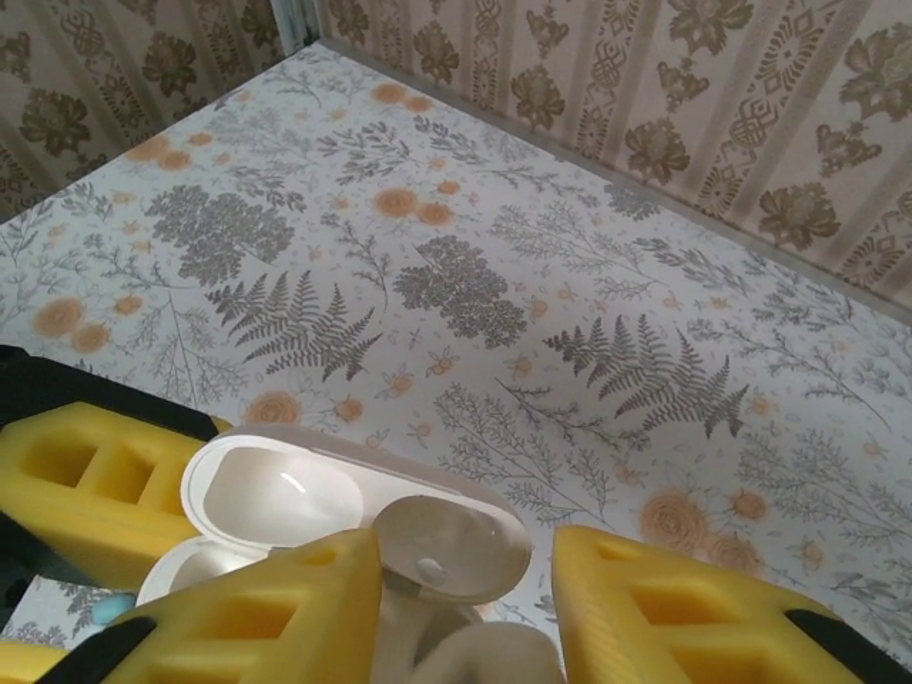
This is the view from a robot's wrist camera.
Is the lid at pixel 267,488 inside 2.4cm of the manipulator's finger tips?
A. No B. Yes
Answer: A
